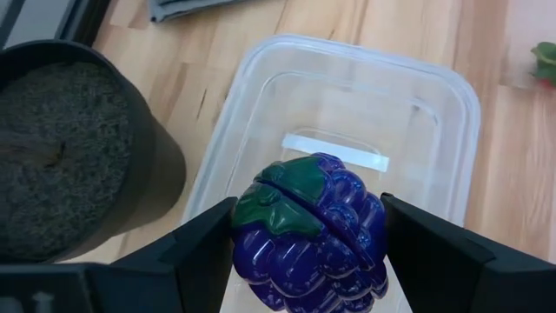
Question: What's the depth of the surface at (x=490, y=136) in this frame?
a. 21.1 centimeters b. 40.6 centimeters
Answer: a

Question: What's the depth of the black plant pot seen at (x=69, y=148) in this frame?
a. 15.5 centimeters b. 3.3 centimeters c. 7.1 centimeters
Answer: a

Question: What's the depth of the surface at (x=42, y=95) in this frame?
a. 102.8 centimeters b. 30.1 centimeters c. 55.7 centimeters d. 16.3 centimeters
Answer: d

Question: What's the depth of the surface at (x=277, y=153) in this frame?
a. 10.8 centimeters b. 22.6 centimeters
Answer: b

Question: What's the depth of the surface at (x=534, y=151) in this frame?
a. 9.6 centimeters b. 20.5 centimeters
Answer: b

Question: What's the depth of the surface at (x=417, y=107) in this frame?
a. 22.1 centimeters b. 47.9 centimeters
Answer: a

